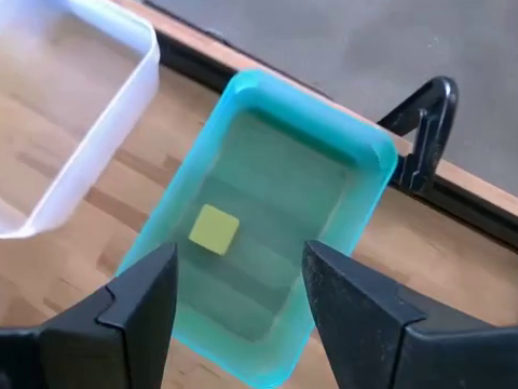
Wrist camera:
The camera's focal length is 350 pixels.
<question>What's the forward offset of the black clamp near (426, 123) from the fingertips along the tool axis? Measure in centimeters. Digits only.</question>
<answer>18.6</answer>
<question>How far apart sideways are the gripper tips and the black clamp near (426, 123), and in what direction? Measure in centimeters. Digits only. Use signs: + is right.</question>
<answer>+16.2</answer>
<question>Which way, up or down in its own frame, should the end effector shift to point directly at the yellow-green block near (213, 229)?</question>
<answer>down</answer>
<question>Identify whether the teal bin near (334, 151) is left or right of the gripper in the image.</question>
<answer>right</answer>
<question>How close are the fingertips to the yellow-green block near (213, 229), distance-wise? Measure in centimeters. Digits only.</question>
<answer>15.7</answer>
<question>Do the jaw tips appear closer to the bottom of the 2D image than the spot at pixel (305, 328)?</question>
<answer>no</answer>
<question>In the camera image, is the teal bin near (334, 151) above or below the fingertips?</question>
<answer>above</answer>
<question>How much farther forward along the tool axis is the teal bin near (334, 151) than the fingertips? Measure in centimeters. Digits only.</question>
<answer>19.4</answer>
